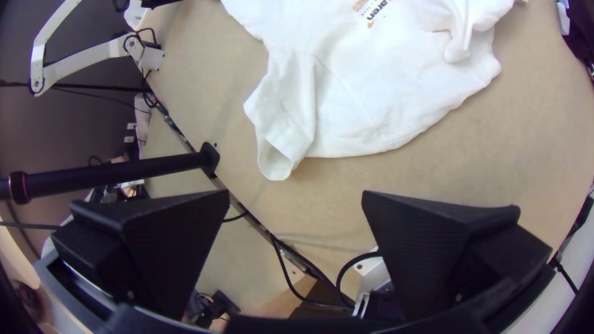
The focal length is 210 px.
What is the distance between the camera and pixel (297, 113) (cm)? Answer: 24.6
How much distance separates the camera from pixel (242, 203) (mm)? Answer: 331
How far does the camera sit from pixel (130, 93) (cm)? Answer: 142.7
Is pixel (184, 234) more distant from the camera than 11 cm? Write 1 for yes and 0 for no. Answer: 0
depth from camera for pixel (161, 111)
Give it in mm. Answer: 422
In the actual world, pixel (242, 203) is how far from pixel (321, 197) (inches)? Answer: 5.4
